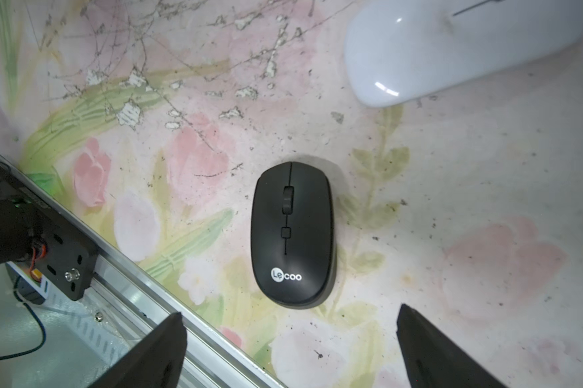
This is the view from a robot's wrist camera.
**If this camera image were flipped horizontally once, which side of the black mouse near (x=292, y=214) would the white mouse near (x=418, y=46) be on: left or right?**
left

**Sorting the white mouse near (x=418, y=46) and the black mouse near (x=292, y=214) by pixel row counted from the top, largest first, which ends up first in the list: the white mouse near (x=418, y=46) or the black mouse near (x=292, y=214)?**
the black mouse

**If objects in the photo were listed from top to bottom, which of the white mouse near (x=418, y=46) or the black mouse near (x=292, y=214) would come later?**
the black mouse

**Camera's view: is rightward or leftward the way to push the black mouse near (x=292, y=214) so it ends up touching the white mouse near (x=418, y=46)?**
rightward

